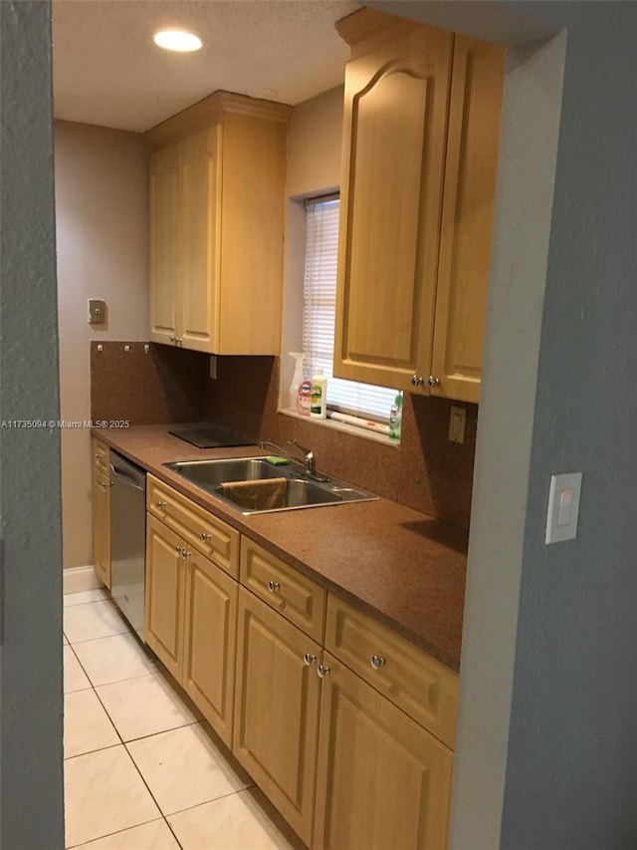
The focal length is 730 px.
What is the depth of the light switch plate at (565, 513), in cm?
128.7
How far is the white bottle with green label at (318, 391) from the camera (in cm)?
298.0
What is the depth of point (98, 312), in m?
3.650
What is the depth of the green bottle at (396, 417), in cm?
257.6
